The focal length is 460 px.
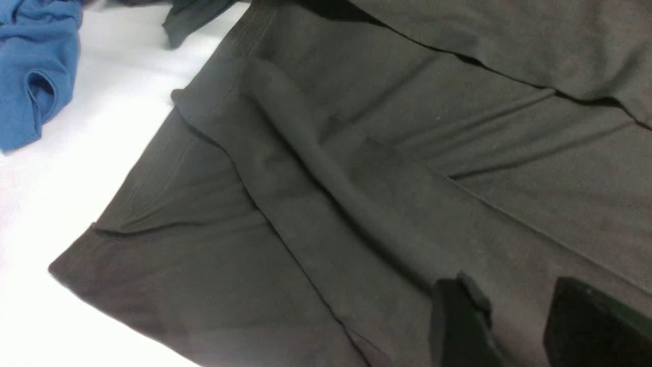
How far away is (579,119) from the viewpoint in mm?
394

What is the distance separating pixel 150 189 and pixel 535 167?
1.218ft

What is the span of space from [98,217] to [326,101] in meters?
0.265

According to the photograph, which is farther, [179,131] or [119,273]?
[179,131]

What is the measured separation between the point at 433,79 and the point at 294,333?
0.883 ft

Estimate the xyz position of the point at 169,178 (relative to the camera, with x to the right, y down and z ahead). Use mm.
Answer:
(-172, -14, 481)

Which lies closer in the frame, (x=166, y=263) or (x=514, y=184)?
(x=514, y=184)

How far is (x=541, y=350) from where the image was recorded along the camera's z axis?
12.81 inches

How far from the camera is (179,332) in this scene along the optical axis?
403 millimetres

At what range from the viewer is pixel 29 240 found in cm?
49.3

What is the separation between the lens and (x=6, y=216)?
1.696ft

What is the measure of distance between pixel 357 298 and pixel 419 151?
0.469 ft

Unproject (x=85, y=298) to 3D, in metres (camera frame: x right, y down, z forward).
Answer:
(-0.239, 0.102, 0.443)

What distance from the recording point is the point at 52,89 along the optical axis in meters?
0.574

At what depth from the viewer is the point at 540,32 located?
1.450ft

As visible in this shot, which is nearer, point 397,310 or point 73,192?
point 397,310

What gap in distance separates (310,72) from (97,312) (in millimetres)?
315

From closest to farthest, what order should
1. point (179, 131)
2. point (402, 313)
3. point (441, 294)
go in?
point (441, 294) → point (402, 313) → point (179, 131)

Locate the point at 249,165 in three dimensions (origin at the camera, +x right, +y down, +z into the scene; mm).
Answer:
(-85, -26, 458)

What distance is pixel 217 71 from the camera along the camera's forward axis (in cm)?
52.9

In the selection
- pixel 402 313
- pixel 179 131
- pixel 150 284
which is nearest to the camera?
pixel 402 313

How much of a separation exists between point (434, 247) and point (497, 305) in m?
0.063

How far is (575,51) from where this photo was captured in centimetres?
42.3
